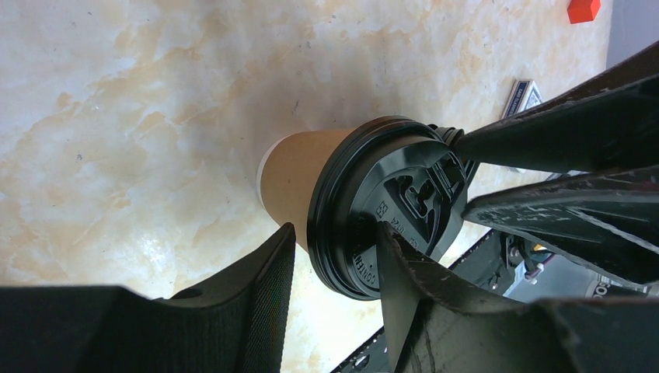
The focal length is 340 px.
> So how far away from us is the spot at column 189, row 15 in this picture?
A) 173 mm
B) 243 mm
A
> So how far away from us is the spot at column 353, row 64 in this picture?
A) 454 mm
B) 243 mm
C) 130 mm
B
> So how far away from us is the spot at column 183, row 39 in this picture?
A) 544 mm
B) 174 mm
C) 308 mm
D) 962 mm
B
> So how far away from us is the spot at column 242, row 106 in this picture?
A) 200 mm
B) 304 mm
A
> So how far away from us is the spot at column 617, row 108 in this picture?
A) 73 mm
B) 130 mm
B
